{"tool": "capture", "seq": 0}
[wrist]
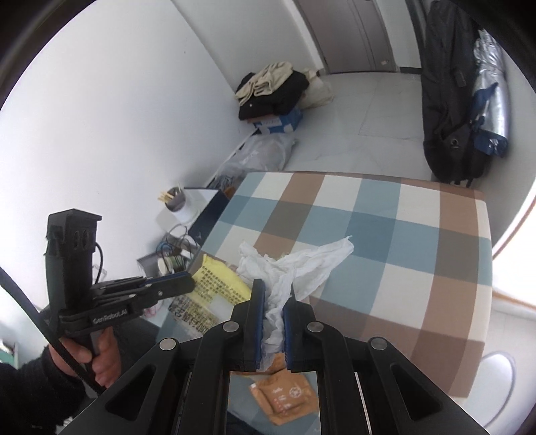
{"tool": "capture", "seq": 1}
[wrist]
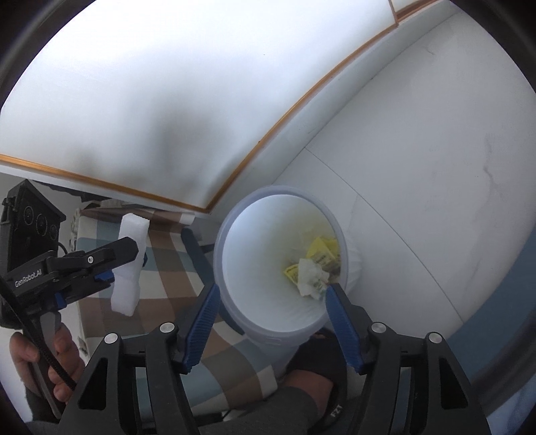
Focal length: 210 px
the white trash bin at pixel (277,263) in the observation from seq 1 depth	42.3 cm
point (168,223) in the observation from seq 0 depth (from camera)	103.4 cm
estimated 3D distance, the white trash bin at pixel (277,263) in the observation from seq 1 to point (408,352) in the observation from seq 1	36.7 cm
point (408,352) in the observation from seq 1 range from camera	5.9 cm
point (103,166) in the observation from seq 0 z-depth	70.2 cm
